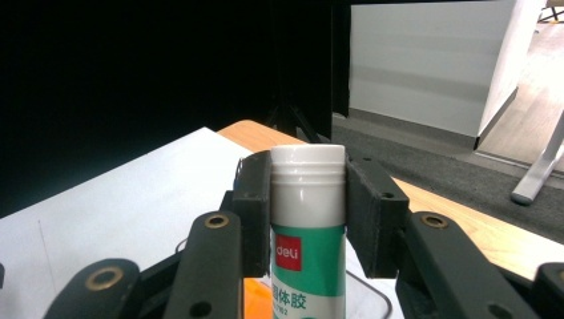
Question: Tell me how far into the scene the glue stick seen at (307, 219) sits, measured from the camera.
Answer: The depth is 84 mm.

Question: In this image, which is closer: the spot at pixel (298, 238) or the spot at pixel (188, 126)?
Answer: The spot at pixel (298, 238) is the nearer one.

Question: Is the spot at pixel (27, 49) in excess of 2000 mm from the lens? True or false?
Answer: false

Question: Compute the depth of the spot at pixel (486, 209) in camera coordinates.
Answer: I'd say 1120 mm.

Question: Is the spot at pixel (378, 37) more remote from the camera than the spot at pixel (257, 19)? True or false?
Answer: true

